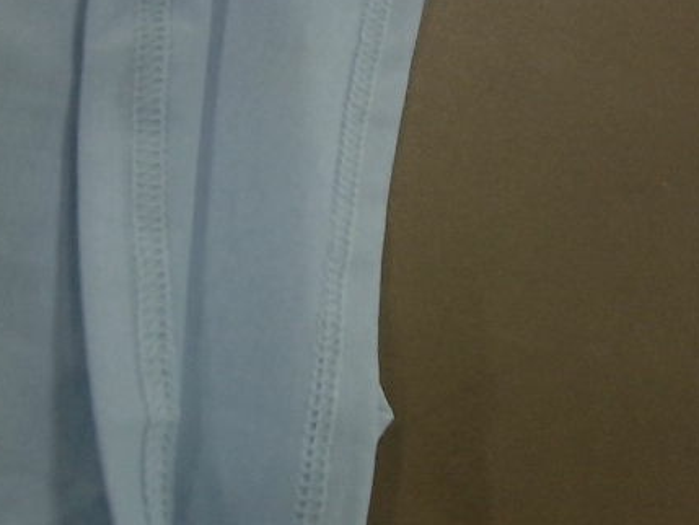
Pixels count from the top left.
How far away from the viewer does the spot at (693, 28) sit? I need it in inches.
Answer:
It's about 10.1 inches away.
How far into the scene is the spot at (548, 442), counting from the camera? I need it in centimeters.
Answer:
About 19.9 centimeters from the camera.
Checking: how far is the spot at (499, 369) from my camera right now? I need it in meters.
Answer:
Somewhere near 0.199 meters.
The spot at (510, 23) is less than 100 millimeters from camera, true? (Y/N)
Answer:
N
